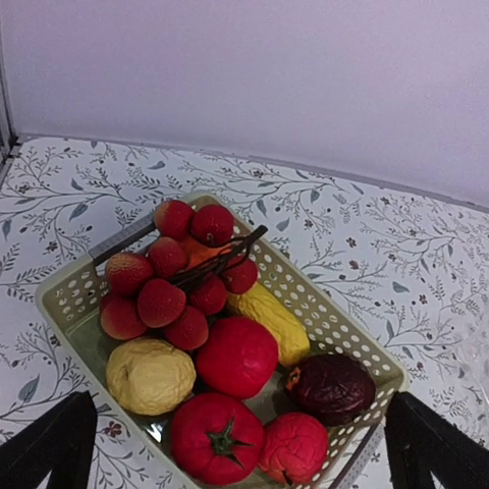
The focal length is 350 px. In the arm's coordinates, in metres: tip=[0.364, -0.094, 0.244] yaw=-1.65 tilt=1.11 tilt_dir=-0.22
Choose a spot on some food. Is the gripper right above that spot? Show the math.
Food: pixel (216, 433)
Spot straight below the gripper: (177, 443)
Error right in the image: about 0.028 m
Error up in the image: about 0.010 m
Image right, in the arm's axes = (cos(yaw), sin(yaw)) = (cos(-1.65), sin(-1.65)) = (-0.079, -0.997)
Image up, in the arm's axes = (-sin(yaw), cos(yaw)) = (0.997, -0.079)
Move = error right * image right + error up * image up = 0.028 * (-0.079, -0.997) + 0.010 * (0.997, -0.079) = (0.008, -0.029) m
Target = tip + move = (0.364, -0.094) + (0.008, -0.029) = (0.372, -0.123) m
Length of the move = sqrt(0.008^2 + (-0.029)^2) = 0.030 m
Lined up (within 0.02 m)? 0.030 >= 0.02, so no
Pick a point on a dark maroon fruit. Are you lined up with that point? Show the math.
Dark maroon fruit: pixel (329, 386)
Spot straight below the gripper: (177, 443)
Error right in the image: about 0.129 m
Error up in the image: about 0.051 m
Image right, in the arm's axes = (cos(yaw), sin(yaw)) = (cos(-1.65), sin(-1.65)) = (-0.079, -0.997)
Image up, in the arm's axes = (-sin(yaw), cos(yaw)) = (0.997, -0.079)
Move = error right * image right + error up * image up = 0.129 * (-0.079, -0.997) + 0.051 * (0.997, -0.079) = (0.041, -0.133) m
Target = tip + move = (0.364, -0.094) + (0.041, -0.133) = (0.405, -0.227) m
Length of the move = sqrt(0.041^2 + (-0.133)^2) = 0.139 m
Lined up (within 0.02 m)? 0.139 >= 0.02, so no
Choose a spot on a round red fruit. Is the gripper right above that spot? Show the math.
Round red fruit: pixel (238, 356)
Spot straight below the gripper: (177, 443)
Error right in the image: about 0.046 m
Error up in the image: about 0.076 m
Image right, in the arm's axes = (cos(yaw), sin(yaw)) = (cos(-1.65), sin(-1.65)) = (-0.079, -0.997)
Image up, in the arm's axes = (-sin(yaw), cos(yaw)) = (0.997, -0.079)
Move = error right * image right + error up * image up = 0.046 * (-0.079, -0.997) + 0.076 * (0.997, -0.079) = (0.072, -0.052) m
Target = tip + move = (0.364, -0.094) + (0.072, -0.052) = (0.436, -0.146) m
Length of the move = sqrt(0.072^2 + (-0.052)^2) = 0.089 m
Lined up (within 0.02 m)? 0.089 >= 0.02, so no
